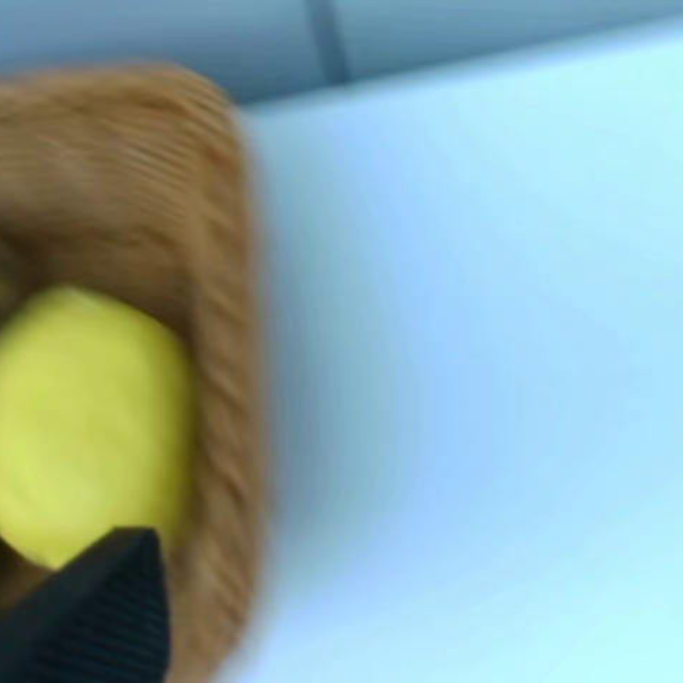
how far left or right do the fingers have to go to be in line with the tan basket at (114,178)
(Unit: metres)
Roughly 0.120m to the left.
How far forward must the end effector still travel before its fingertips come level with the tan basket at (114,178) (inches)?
8.5in along the approach axis.
